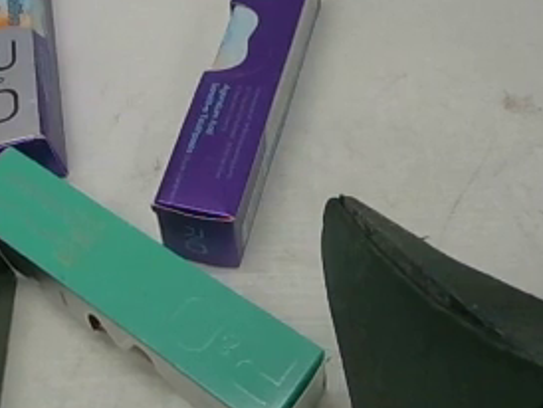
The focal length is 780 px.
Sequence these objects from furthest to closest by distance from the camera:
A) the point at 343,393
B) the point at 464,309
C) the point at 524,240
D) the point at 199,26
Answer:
the point at 199,26, the point at 524,240, the point at 343,393, the point at 464,309

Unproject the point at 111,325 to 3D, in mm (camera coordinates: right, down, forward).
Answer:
(-67, 51, 329)

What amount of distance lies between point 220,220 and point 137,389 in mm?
86

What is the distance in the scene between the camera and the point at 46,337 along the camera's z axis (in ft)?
1.22

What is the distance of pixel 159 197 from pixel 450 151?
157mm

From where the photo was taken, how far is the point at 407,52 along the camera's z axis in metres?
0.46

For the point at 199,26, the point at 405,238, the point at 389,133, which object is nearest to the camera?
the point at 405,238

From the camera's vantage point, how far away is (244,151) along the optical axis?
0.37m

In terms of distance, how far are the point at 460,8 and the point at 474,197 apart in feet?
0.43

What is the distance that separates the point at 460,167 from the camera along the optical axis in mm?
412

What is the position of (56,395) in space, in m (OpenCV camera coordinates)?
(-0.099, 0.088, 0.358)

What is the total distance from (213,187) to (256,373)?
89mm

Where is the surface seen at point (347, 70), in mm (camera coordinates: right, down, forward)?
(43, -77, 451)

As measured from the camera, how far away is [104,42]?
477 mm

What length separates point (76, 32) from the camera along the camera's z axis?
48.3cm

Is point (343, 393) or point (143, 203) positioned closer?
point (343, 393)

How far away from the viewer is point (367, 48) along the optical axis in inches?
18.03

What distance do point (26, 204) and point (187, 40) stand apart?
0.548 ft

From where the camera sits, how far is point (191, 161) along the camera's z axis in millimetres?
364

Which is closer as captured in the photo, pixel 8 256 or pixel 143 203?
pixel 8 256

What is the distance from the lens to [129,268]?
33.4 cm

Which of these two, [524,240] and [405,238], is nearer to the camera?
[405,238]

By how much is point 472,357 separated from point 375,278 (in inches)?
1.34
